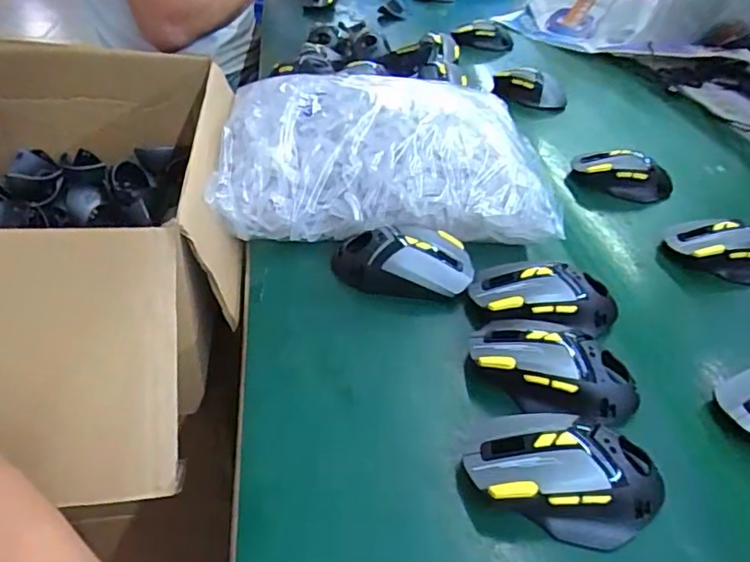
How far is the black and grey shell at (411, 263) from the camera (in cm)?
49.0
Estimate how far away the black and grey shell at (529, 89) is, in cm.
83.9
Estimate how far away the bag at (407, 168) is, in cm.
57.0
